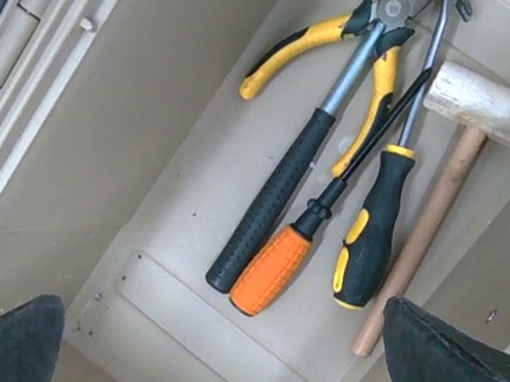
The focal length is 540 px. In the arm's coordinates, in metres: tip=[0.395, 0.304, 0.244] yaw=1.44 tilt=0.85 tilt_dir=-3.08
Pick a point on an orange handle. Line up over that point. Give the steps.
Orange handle: pixel (273, 265)
Spot straight below the gripper: (299, 260)
Gap right in the picture ≈ -0.016 m
Gap up in the picture ≈ -0.003 m
Picture right, in the arm's axes = (cos(yaw), sin(yaw)) = (cos(1.44), sin(1.44)) = (0.130, 0.991)
Picture up, in the arm's axes = (-sin(yaw), cos(yaw)) = (-0.991, 0.130)
Move = gap right × picture right + gap up × picture up = -0.016 × (0.130, 0.991) + (-0.003) × (-0.991, 0.130) = (0.001, -0.016) m
Target = tip + move = (0.395, 0.304) + (0.001, -0.016) = (0.396, 0.288) m
Distance to move = √(0.001² + (-0.016)²) = 0.016 m
Lined up already (within 0.02 m)? 0.016 < 0.02, so yes
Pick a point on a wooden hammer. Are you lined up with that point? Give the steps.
Wooden hammer: pixel (491, 110)
Spot straight below the gripper: (299, 260)
Gap right in the picture ≈ 0.110 m
Gap up in the picture ≈ 0.087 m
Picture right, in the arm's axes = (cos(yaw), sin(yaw)) = (cos(1.44), sin(1.44)) = (0.130, 0.991)
Picture up, in the arm's axes = (-sin(yaw), cos(yaw)) = (-0.991, 0.130)
Move = gap right × picture right + gap up × picture up = 0.110 × (0.130, 0.991) + 0.087 × (-0.991, 0.130) = (-0.072, 0.120) m
Target = tip + move = (0.395, 0.304) + (-0.072, 0.120) = (0.323, 0.424) m
Distance to move = √((-0.072)² + 0.120²) = 0.140 m
Lined up (within 0.02 m)? 0.140 ≥ 0.02, so no
